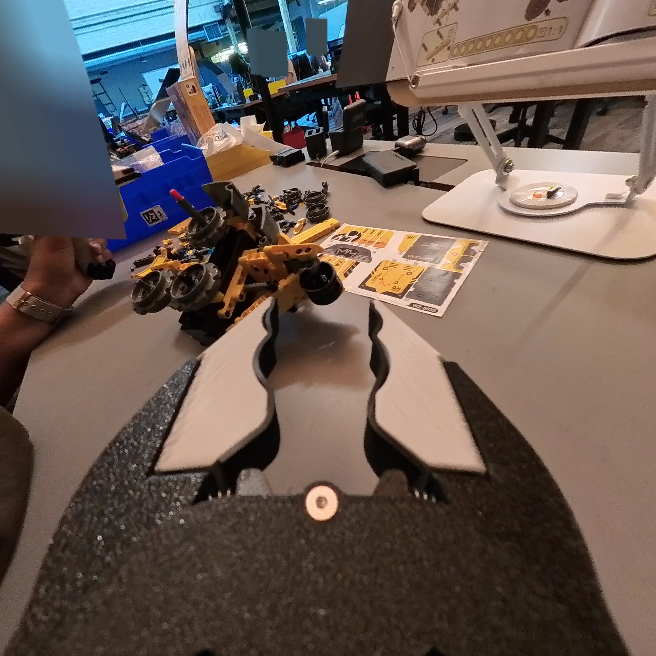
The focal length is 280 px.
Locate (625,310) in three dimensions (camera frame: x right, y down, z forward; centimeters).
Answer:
(21.8, -1.3, 20.1)

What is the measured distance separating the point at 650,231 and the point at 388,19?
1.099ft

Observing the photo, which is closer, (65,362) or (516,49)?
(516,49)

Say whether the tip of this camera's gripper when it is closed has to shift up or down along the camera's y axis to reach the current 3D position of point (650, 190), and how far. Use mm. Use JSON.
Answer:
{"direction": "up", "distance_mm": 128}

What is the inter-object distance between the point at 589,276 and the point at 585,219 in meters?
0.09

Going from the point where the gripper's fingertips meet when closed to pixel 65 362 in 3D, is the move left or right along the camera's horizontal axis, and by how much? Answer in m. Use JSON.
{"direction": "left", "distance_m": 0.304}

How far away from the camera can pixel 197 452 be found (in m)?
0.07

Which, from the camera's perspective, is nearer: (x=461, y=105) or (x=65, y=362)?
(x=461, y=105)

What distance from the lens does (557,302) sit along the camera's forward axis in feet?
0.72

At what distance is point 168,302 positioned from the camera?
0.689ft

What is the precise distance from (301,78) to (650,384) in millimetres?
4861

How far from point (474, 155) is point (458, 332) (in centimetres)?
41.2

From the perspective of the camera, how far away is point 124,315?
1.195ft

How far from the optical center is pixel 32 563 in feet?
0.57

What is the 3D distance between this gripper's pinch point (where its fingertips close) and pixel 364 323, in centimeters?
10.7

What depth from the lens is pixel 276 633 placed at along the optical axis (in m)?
0.04

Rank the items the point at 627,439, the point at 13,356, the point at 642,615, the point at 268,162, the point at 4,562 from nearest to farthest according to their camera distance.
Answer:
the point at 642,615 < the point at 627,439 < the point at 4,562 < the point at 13,356 < the point at 268,162

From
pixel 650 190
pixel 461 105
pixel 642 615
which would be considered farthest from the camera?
pixel 650 190

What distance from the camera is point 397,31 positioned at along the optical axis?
285 mm

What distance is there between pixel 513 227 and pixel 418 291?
0.456 feet

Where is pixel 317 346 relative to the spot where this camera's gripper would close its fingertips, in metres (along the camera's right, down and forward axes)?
(-0.009, 0.031, 0.094)

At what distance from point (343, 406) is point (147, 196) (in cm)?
57.6

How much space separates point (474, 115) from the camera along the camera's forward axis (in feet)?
0.96

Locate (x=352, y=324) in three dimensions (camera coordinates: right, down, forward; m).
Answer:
(0.022, -0.004, 0.257)

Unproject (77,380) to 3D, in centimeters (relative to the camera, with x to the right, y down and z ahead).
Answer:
(-26.5, 5.6, 29.1)

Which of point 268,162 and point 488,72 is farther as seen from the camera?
point 268,162

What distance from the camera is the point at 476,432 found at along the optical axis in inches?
2.74
